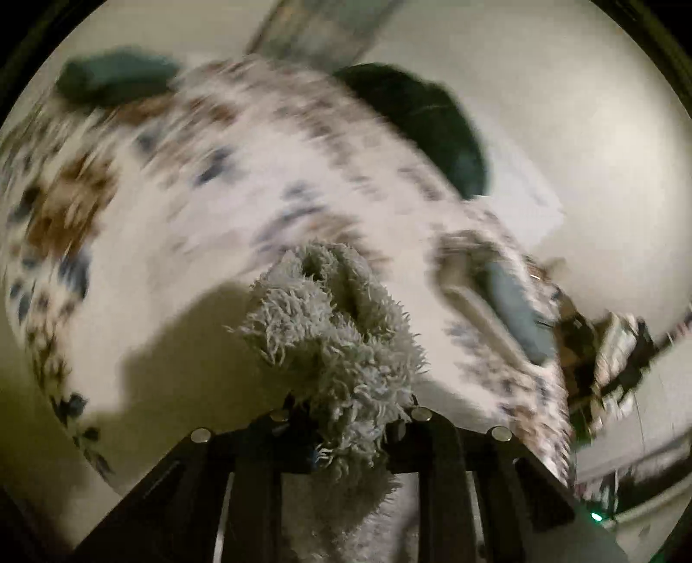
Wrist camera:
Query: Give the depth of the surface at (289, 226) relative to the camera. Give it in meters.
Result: Its depth is about 0.337 m.
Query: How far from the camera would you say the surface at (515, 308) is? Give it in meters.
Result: Depth: 0.433 m.
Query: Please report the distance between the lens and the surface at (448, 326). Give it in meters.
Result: Estimated at 0.425 m.
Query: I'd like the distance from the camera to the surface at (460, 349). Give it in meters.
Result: 0.411 m, roughly.
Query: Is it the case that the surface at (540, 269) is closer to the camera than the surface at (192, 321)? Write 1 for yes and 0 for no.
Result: 0
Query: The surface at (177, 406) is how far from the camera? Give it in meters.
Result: Somewhere near 0.160 m.
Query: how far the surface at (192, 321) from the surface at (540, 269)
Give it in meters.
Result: It's about 2.183 m.
